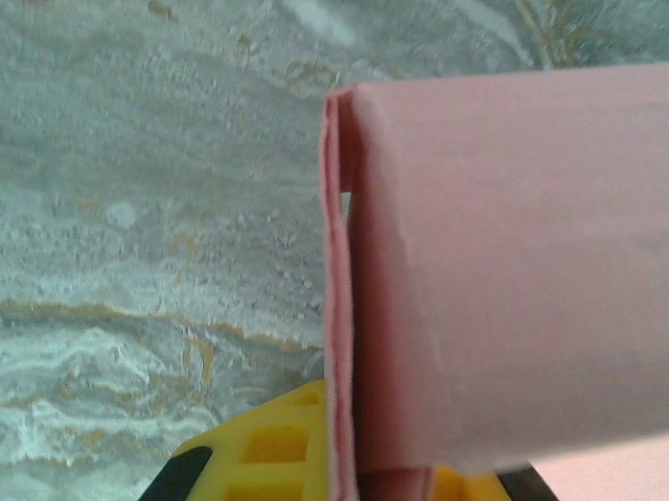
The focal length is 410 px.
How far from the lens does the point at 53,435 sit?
0.150 metres

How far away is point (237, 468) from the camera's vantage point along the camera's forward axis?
5.8 cm

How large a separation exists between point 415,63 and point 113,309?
162mm

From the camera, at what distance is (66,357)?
0.152 meters

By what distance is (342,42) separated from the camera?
0.575 ft

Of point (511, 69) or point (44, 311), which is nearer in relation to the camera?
point (44, 311)

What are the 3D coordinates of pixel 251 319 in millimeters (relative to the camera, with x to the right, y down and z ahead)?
(-36, 28, 166)

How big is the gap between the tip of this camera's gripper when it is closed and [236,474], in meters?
0.039

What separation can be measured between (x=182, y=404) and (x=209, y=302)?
41 mm

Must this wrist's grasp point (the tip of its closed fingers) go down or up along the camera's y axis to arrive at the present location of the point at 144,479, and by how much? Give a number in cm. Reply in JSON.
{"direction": "down", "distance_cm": 5.3}

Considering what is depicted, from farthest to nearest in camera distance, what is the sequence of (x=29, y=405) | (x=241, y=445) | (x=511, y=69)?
(x=511, y=69) → (x=29, y=405) → (x=241, y=445)

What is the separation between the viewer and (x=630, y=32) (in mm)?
206

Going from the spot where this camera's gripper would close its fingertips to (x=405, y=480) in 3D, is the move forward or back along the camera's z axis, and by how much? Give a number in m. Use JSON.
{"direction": "back", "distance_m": 0.035}

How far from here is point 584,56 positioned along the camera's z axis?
199 mm

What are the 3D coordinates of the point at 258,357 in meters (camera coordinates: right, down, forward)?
(-0.033, 0.043, 0.166)

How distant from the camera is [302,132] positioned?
0.171m

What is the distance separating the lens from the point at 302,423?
0.071m

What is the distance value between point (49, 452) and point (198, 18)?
0.578ft

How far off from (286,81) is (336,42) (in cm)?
2.8

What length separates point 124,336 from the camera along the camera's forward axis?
0.156m

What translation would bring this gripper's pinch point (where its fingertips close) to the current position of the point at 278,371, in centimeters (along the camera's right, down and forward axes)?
(-2.6, 1.4, 7.5)

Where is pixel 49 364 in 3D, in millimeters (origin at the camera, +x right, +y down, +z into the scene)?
(-108, 42, 151)

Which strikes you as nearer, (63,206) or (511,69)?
(63,206)

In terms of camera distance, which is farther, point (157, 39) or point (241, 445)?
point (157, 39)

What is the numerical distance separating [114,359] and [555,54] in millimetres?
238

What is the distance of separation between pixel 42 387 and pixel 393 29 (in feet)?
0.663

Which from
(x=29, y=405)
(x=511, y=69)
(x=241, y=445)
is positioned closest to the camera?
(x=241, y=445)
